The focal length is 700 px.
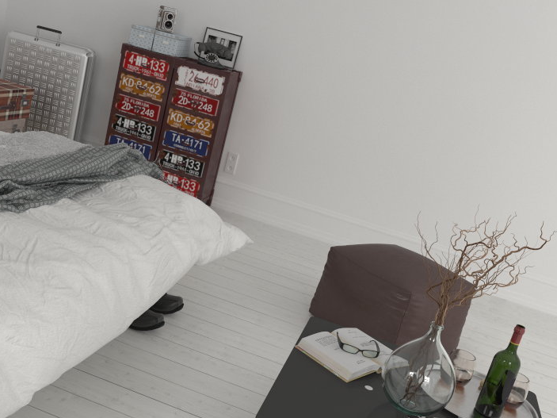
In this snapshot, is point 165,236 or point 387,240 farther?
point 387,240

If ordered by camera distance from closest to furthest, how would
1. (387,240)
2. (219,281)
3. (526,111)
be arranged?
(219,281), (526,111), (387,240)

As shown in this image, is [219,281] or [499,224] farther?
[499,224]

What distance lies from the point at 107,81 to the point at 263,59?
1.14 m

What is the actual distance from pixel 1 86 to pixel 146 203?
195 centimetres

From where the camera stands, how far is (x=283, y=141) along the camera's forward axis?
4674 millimetres

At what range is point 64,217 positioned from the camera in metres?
2.34

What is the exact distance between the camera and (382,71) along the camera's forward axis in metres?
4.44

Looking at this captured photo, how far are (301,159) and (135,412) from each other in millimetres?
2672

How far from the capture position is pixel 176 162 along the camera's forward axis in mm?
4574

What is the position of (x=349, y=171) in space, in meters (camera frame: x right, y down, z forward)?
(0.46, -0.24, 4.61)

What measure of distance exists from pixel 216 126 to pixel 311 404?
2.74 metres

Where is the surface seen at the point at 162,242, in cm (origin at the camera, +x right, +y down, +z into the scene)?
(-42, 12, 250)

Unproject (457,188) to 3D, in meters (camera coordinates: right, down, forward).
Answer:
(1.11, -0.13, 4.48)

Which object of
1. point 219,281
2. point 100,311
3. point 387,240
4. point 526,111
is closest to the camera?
point 100,311

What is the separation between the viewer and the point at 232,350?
2.87 meters

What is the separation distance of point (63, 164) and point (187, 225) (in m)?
0.57

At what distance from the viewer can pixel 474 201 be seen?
447 centimetres

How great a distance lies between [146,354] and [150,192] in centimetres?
65

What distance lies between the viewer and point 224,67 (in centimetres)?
451

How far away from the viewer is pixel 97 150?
299cm

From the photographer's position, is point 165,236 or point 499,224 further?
point 499,224

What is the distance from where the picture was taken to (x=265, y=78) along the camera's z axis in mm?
4620
